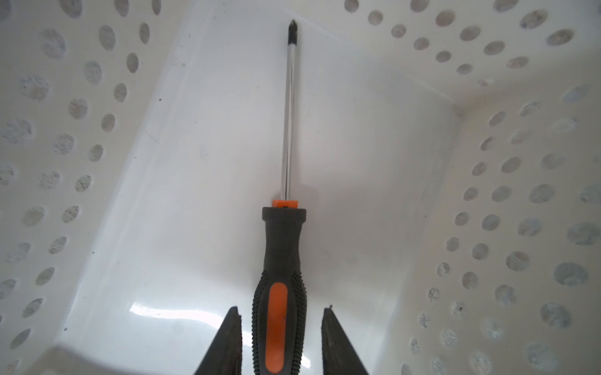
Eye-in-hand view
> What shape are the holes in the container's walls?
Round or oval
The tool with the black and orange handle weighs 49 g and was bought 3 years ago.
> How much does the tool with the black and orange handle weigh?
49 g
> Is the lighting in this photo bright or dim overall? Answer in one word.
Bright
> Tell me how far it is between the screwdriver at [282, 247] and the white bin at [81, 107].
roughly 106 mm
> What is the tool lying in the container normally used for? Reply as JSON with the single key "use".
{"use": "turning screws"}
